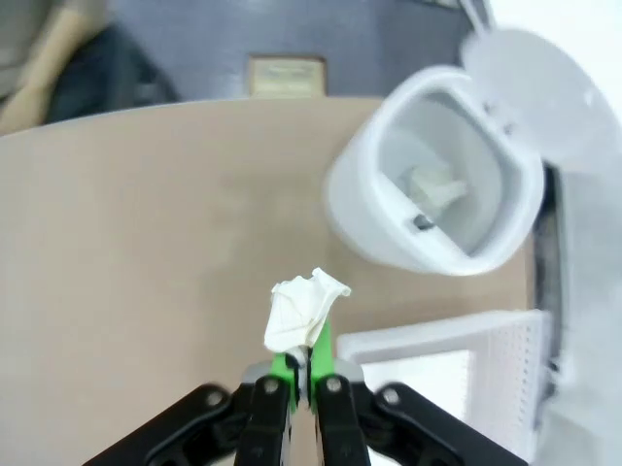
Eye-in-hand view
For the point at (293, 126) versus the point at (550, 265), the deeper object is the point at (550, 265).
Relative to the camera, the point at (73, 388) sits at a depth of 11.8 inches.
The point at (122, 282) and the point at (73, 388) are 5.6 inches apart.
Looking through the camera, the point at (419, 128) is about 11.9 inches away.
